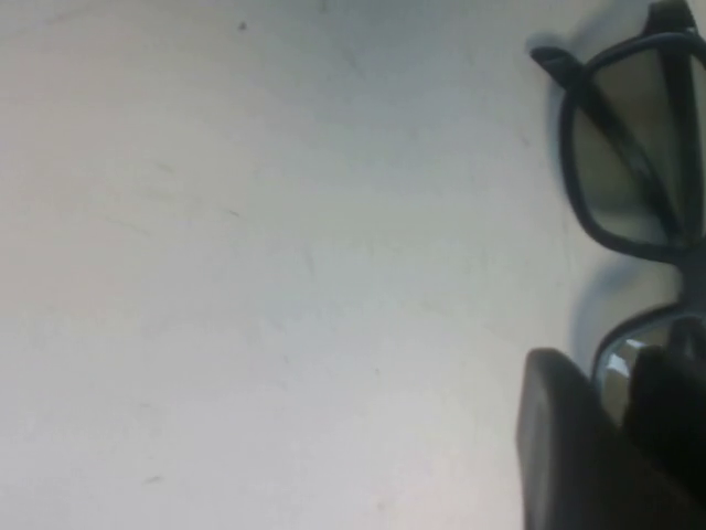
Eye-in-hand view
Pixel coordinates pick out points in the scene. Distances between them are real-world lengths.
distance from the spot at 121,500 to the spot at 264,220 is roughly 10.5 centimeters
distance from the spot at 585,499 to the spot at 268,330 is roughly 15.9 centimeters
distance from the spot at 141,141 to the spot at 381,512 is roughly 14.5 centimeters
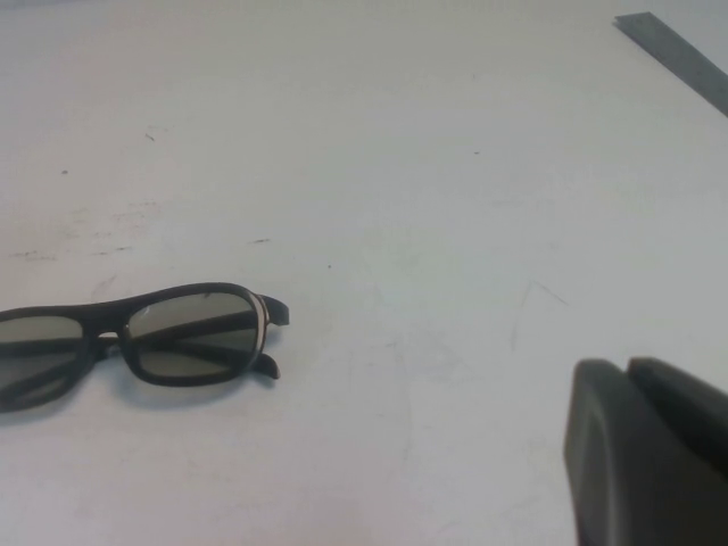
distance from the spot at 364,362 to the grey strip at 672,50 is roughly 36.4 centimeters
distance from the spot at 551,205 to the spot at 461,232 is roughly 5.6 centimeters
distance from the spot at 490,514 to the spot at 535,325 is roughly 10.2 centimeters
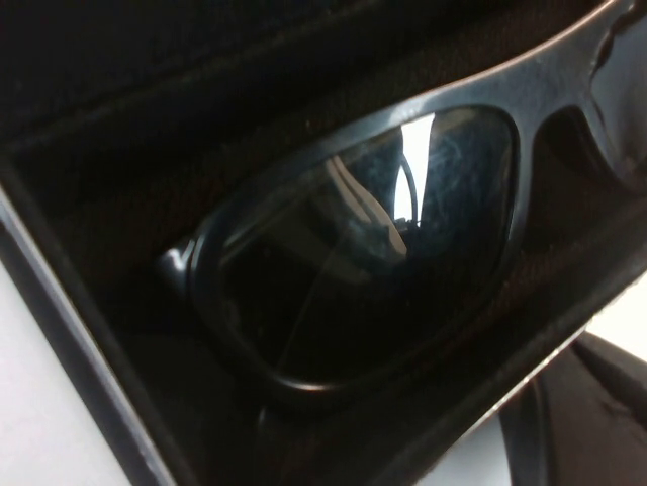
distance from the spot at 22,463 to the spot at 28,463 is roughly 0.1 centimeters
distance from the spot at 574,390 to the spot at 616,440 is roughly 1.4 centimeters
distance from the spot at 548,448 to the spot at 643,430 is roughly 1.4 centimeters
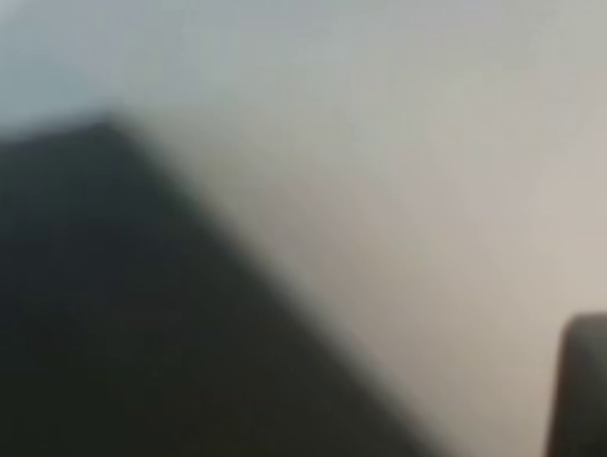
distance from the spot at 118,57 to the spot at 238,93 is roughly 2.0 centimeters
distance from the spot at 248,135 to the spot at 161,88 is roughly 1.5 centimeters
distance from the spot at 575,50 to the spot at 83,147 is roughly 6.9 centimeters
